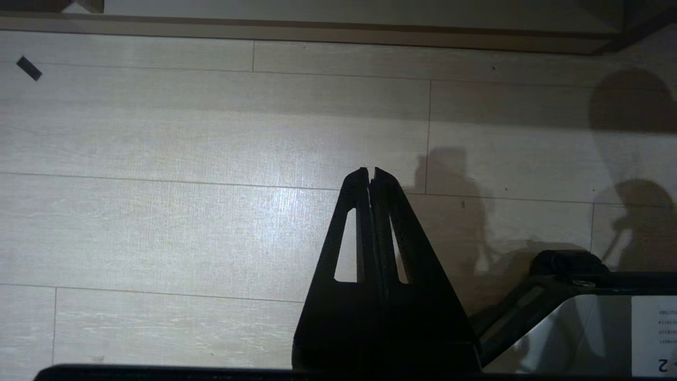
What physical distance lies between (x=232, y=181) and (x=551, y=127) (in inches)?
21.64

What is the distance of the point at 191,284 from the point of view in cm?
59.6

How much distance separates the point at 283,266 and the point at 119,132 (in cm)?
36.8

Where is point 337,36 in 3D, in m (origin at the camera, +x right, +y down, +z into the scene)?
(-0.006, -0.253, 0.554)

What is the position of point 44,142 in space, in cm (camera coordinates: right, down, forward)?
(-52.1, -8.9, 59.9)

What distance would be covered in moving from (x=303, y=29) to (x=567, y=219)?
0.536 m

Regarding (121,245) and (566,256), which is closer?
(566,256)

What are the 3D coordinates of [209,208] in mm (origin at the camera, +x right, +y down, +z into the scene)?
(-226, 26, 593)

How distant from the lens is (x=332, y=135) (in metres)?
0.588

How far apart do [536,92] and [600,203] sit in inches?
8.57

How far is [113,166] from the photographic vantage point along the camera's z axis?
59.6 cm

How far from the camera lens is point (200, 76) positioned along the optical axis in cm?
59.0

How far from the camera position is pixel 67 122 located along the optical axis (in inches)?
23.51

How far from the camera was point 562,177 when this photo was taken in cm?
58.1

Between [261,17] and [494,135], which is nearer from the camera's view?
[261,17]

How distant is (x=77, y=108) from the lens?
23.47 inches

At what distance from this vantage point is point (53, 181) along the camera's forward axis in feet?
1.968

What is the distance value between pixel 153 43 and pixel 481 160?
597 millimetres

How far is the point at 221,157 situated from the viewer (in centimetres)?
59.1

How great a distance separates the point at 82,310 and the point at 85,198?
20.0cm

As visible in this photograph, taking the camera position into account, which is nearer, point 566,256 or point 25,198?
point 566,256
